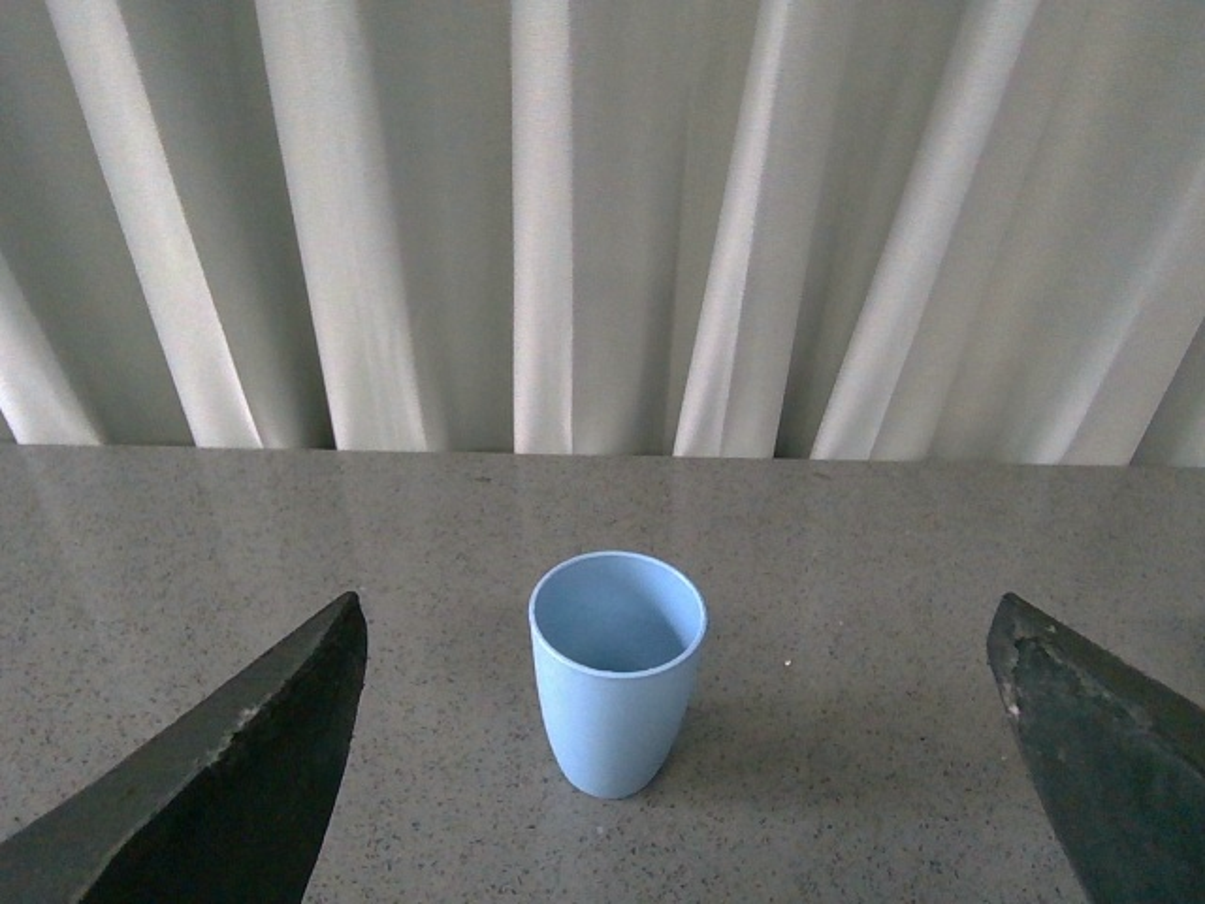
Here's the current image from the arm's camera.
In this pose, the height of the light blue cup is 10.6 cm.
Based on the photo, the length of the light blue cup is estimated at 12.0 cm.
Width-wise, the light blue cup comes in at 6.8 cm.
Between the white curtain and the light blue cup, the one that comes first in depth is the light blue cup.
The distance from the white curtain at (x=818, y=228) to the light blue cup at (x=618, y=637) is 34.2 cm.
